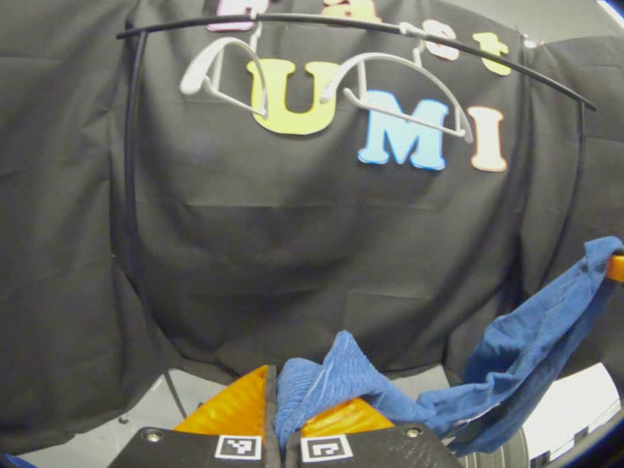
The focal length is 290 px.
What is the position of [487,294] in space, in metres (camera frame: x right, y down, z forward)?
(0.897, 0.351, 1.216)

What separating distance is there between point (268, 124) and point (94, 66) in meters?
0.684

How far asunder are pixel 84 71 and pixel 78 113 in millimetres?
175

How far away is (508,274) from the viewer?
118.9cm

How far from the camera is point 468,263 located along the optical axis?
115.2cm

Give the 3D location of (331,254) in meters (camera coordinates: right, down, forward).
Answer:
(0.073, 0.084, 1.045)

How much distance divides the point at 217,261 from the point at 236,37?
3.127 feet

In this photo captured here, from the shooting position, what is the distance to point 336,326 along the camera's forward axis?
44.26 inches

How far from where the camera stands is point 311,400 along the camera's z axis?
96mm

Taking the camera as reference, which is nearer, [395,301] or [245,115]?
[245,115]

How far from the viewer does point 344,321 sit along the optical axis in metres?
1.123

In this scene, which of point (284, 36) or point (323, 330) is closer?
point (284, 36)

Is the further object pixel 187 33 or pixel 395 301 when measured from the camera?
pixel 395 301

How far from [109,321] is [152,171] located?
61.7 centimetres

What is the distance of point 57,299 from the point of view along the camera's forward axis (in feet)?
1.856

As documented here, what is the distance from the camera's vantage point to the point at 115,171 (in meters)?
0.793

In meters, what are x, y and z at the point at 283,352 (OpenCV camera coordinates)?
(-0.109, 0.575, 1.119)

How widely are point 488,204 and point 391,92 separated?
0.657m

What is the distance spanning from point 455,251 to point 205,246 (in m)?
0.997

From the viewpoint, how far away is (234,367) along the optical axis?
43.59 inches

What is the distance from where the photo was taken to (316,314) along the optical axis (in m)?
1.100
